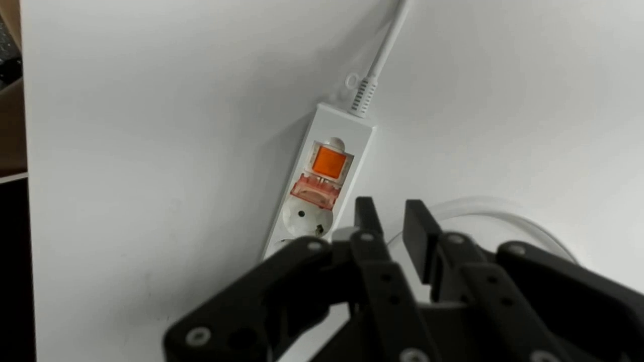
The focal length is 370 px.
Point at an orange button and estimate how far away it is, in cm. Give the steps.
Pixel: (329, 160)
Endpoints: (316, 158), (342, 168)
Size in the image = sqrt((342 - 316)^2 + (168 - 158)^2) = 28 px
Real size: about 2.2 cm
Distance from the camera = focal length * real size / size in the image = 370 * 2.2 / 28 = 29.1 cm
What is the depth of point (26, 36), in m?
0.338
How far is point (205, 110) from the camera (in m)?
0.326
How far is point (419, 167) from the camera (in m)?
0.309
